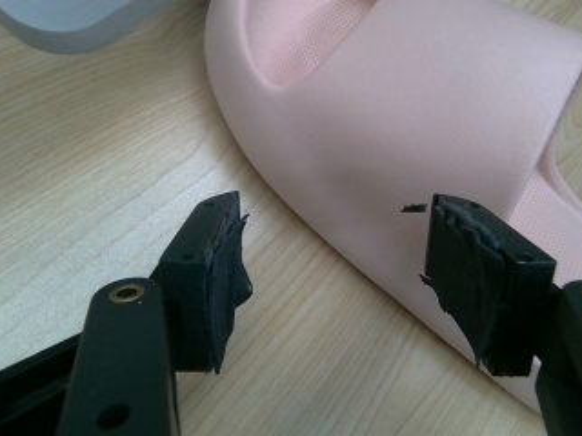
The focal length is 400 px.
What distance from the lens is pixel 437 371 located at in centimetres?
16.1

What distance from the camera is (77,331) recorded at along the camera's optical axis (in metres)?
0.129

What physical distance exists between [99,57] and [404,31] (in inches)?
4.77

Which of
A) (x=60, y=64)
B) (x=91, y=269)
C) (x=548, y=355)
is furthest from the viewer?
(x=60, y=64)

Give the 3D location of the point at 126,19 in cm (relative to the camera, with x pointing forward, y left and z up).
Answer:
(16.6, 6.9, 8.4)

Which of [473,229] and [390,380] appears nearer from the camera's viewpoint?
[473,229]

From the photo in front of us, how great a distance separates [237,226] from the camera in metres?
0.099

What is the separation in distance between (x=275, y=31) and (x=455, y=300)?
0.423ft

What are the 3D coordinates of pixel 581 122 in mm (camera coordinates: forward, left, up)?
(241, -181, 60)

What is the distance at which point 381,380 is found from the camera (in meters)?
0.153

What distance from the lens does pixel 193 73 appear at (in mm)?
173

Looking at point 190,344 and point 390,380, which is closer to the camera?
point 190,344

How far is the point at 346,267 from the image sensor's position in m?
0.164

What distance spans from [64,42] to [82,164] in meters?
0.050

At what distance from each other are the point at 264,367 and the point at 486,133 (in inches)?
4.20

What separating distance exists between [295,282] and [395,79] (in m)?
0.082

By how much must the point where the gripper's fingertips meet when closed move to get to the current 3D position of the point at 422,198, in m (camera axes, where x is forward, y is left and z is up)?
(0.013, -0.031, 0.014)

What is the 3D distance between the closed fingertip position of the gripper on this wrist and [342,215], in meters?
0.033

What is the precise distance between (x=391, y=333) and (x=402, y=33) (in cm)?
11.2

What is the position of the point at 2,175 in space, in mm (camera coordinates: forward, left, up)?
(137, 100, 15)

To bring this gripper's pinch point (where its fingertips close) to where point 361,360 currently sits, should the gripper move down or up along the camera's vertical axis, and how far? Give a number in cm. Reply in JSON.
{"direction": "down", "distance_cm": 4.8}

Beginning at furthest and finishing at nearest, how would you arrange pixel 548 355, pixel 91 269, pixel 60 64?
pixel 60 64 > pixel 91 269 > pixel 548 355

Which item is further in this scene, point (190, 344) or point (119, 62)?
point (119, 62)

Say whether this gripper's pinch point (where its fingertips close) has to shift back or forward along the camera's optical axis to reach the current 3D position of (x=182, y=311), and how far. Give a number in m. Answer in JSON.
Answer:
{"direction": "back", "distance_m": 0.039}

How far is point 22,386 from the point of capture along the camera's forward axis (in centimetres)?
6.4

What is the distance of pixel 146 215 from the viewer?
0.147m

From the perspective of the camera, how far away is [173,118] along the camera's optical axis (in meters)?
0.163
